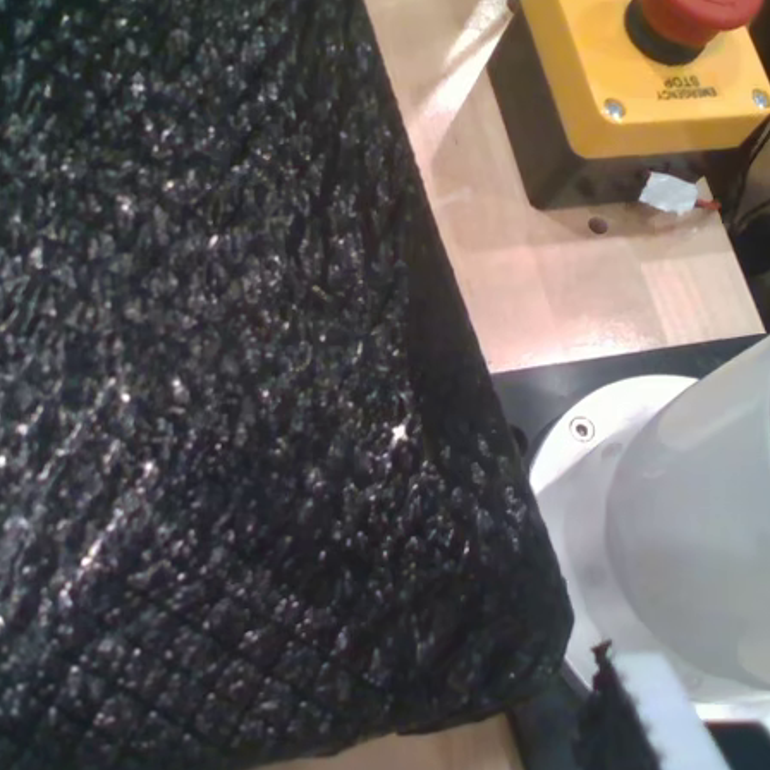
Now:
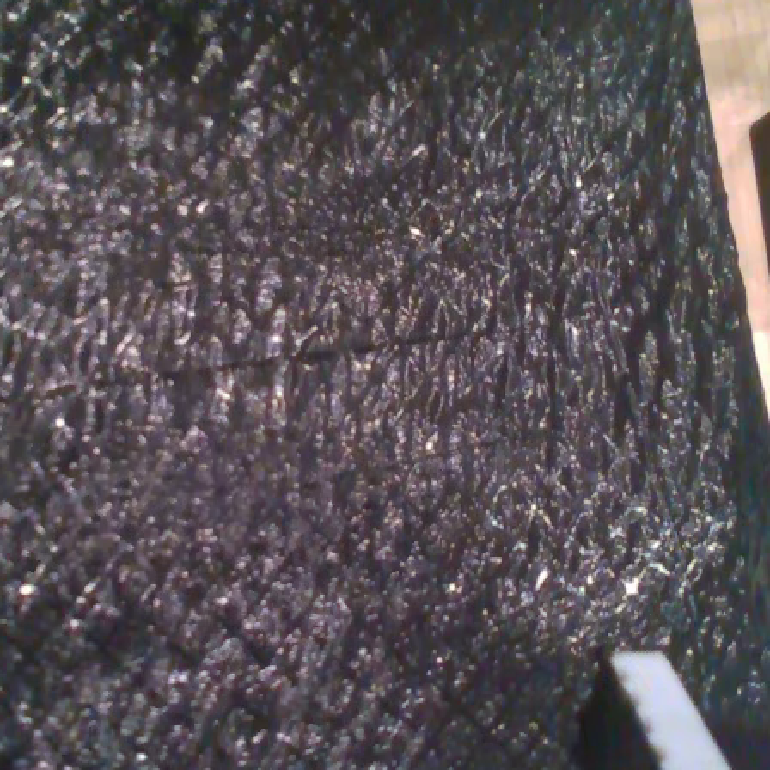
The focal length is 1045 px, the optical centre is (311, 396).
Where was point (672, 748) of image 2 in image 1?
on the gripper
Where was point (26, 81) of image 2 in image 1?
out of view
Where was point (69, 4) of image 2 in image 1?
out of view
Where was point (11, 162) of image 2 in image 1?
out of view
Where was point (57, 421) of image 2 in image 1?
out of view
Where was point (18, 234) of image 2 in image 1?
out of view
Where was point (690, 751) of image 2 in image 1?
on the gripper
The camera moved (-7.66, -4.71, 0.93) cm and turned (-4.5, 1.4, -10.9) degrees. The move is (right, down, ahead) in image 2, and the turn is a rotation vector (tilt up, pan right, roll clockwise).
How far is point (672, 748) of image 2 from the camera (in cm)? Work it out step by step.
In image 1: it moves with the camera, so can't triangulate
Depth by eye: about 10.7 cm
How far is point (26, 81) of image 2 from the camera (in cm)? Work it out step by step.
In image 1: out of view, so can't triangulate
Depth by eye: about 22.0 cm
